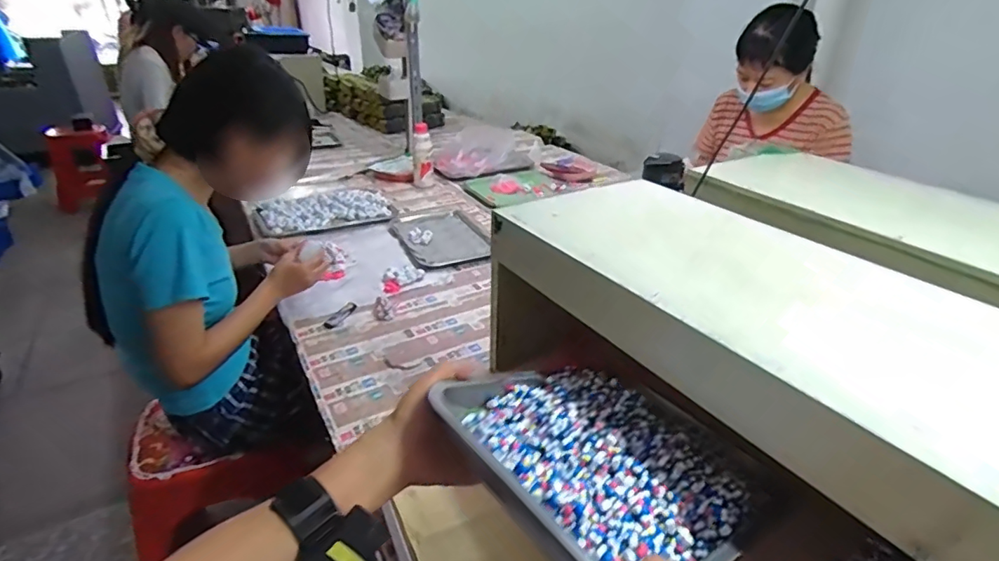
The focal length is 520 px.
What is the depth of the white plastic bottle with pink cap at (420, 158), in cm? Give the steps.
Edges: (422, 121), (422, 187)
True size ≈ 21.3 cm
Apparent size = 187 - 121 = 66 px
Depth = focal length × true size / apparent size = 520 × 21.3 / 66 = 167.8 cm
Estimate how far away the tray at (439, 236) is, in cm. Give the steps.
Edges: (389, 228), (490, 253)
True size ≈ 27.4 cm
Apparent size = √((490 - 389)² + (253 - 228)²) = 104 px
Depth = focal length × true size / apparent size = 520 × 27.4 / 104 = 137.0 cm
